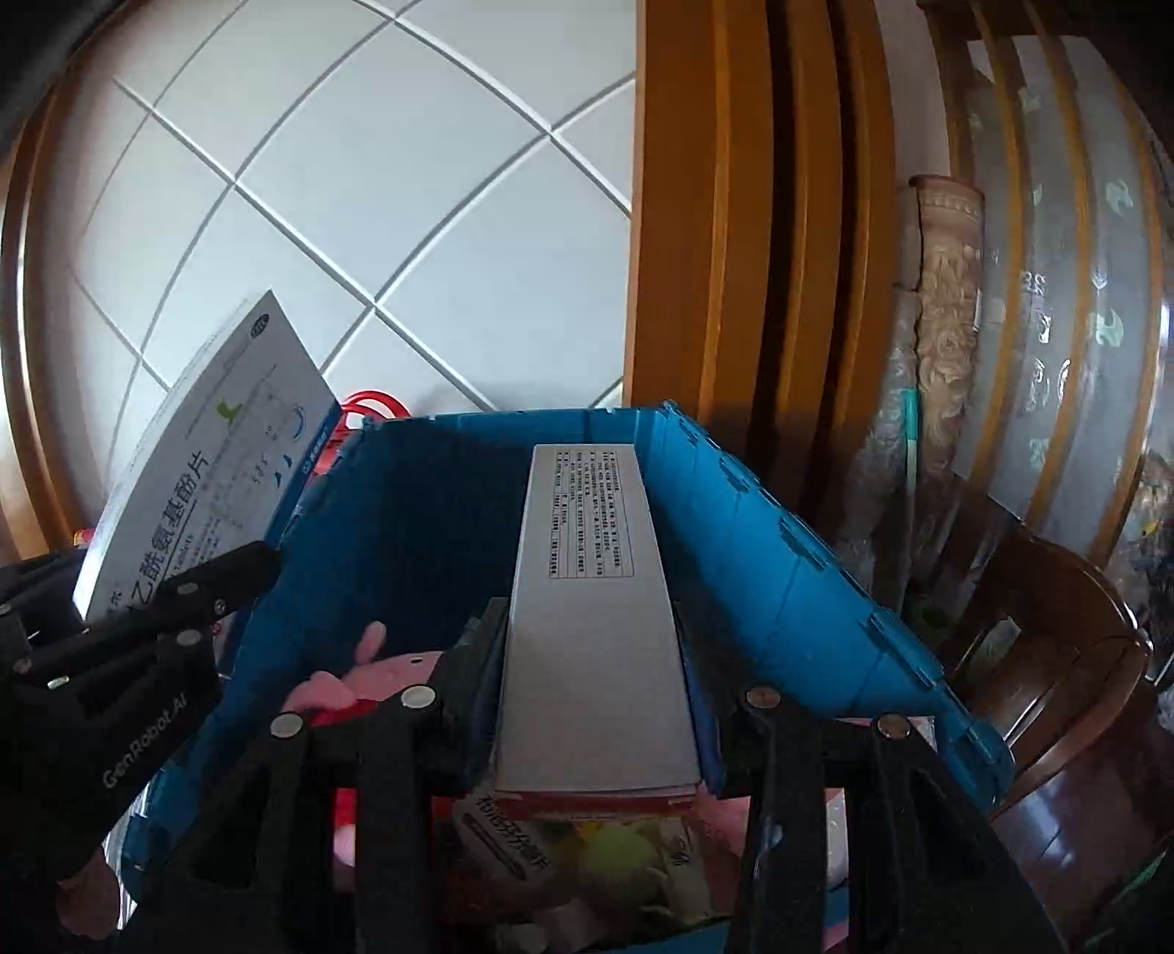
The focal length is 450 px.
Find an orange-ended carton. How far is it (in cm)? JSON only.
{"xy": [595, 632], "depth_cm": 10.6}
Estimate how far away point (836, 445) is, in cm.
77.5
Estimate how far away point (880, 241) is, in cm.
58.7
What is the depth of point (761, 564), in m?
0.350
